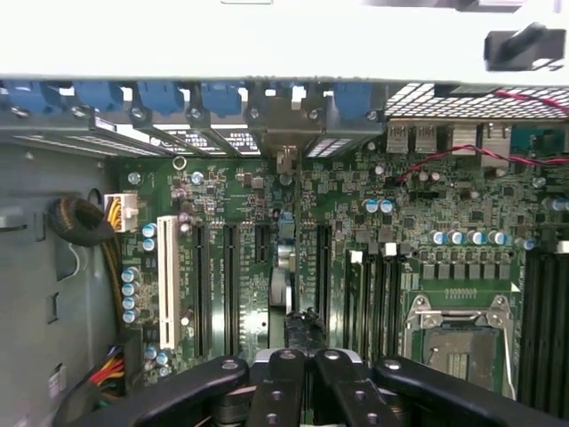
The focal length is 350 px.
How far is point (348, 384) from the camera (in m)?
0.09
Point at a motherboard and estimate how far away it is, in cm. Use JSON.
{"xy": [402, 253], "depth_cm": 21.6}
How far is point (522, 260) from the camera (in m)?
0.24
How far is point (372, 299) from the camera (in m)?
0.24
